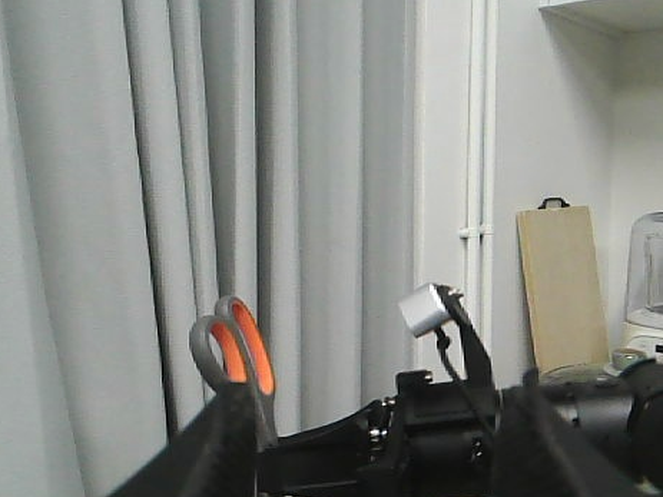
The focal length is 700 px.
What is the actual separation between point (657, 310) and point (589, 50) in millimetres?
545

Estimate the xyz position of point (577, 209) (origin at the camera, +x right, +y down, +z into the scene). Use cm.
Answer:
(51.0, -8.0, 143.1)

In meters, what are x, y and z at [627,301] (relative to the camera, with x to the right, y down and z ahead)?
(0.598, 0.107, 1.395)

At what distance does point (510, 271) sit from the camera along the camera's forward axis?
125.1cm

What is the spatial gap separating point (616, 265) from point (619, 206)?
5.34 inches

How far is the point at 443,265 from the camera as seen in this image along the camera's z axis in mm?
1102

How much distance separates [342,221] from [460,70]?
1.141ft

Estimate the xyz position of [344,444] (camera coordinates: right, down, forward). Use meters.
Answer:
(0.007, 0.108, 0.391)

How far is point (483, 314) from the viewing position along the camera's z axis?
117.5 centimetres

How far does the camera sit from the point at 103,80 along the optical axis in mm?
675

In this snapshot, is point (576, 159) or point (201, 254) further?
point (576, 159)

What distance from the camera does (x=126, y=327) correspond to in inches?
28.71

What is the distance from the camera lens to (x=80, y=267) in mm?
701

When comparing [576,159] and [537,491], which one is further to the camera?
[576,159]

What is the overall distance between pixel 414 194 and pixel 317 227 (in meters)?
0.19

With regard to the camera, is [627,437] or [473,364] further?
[473,364]

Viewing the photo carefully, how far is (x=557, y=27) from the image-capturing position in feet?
4.32

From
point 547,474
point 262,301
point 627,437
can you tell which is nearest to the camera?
point 547,474

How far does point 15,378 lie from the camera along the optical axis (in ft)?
2.06

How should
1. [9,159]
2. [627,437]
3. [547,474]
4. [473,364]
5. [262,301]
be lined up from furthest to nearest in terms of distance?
[262,301] → [9,159] → [473,364] → [627,437] → [547,474]

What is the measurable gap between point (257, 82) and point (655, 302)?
3.126 feet

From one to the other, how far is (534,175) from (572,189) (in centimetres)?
16.4

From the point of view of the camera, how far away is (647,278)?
1.37 meters
